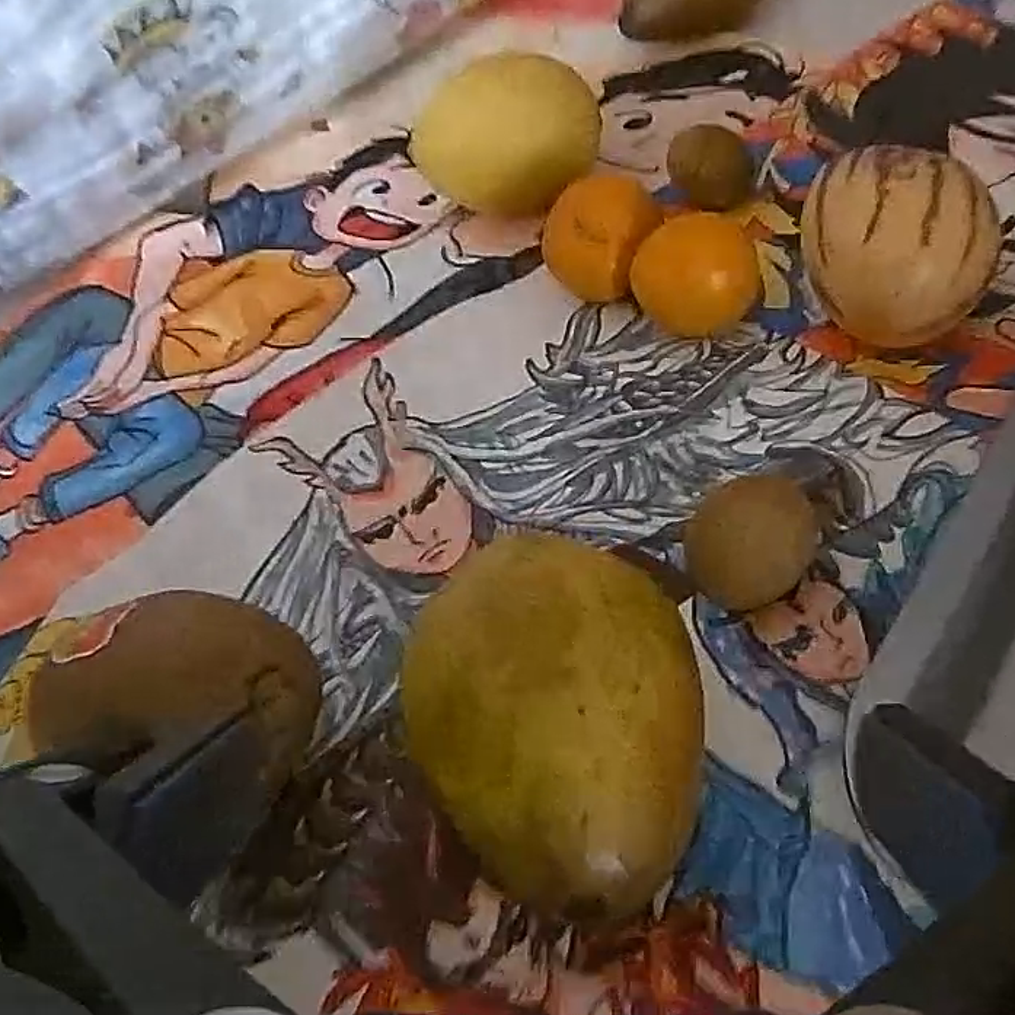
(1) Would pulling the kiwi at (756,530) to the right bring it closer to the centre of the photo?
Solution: No.
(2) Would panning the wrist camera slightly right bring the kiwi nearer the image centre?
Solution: Yes.
